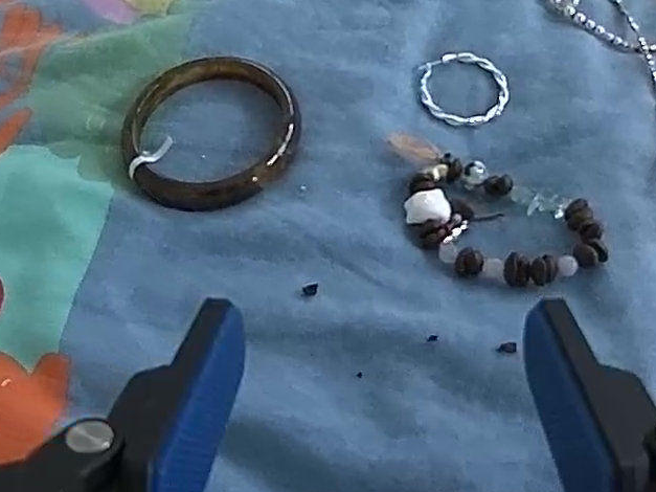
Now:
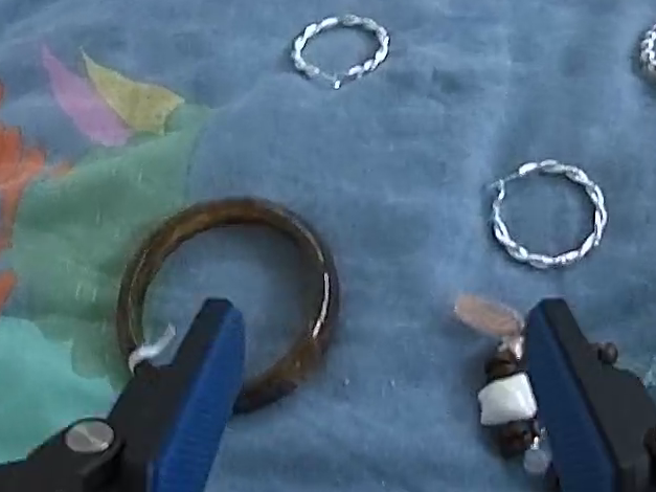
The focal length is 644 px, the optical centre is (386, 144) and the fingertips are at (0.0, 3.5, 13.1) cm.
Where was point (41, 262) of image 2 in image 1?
[55, 102]
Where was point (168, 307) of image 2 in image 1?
[162, 134]
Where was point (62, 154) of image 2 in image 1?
[77, 27]
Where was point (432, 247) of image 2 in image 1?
[374, 102]
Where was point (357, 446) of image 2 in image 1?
[310, 230]
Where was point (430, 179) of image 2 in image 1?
[375, 57]
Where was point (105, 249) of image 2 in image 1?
[113, 93]
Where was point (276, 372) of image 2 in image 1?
[248, 175]
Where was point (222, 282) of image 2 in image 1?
[208, 116]
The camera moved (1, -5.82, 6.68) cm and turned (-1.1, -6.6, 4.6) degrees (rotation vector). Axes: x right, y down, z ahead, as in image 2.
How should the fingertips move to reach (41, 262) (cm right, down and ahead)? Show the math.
Match in image 1: (55, 102)
Lens distortion: too large to triangulate
Depth by eye ≈ 21.7 cm
Right of the camera ≈ -13.1 cm
Down from the camera ≈ 4.5 cm
From the fingertips = (right, down, depth) − fingertips = (-13.1, 4.5, 21.7) − (0.0, 3.5, 13.1) = (-13.1, 1.0, 8.6) cm
Would closing now pinch that exact spot? no
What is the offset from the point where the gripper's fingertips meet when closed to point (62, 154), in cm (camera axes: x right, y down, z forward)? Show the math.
Match in image 1: (77, 27)
Lens distortion: too large to triangulate
Depth by eye ≈ 24.7 cm
Right of the camera ≈ -13.7 cm
Down from the camera ≈ 0.4 cm
From the fingertips = (right, down, depth) − fingertips = (-13.7, 0.4, 24.7) − (0.0, 3.5, 13.1) = (-13.7, -3.1, 11.6) cm
Would closing now pinch that exact spot? no
